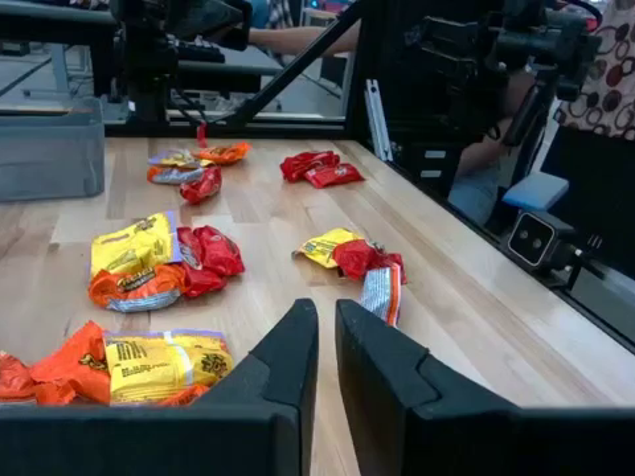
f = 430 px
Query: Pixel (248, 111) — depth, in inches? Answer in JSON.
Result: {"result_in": 28.0}
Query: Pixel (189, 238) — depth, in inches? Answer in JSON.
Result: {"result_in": 14.8}
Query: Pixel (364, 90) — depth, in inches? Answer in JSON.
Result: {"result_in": 29.9}
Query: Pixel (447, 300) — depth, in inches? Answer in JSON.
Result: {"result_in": 15.1}
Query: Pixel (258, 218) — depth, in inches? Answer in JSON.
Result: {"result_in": 18.6}
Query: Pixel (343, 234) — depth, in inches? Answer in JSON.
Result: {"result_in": 16.5}
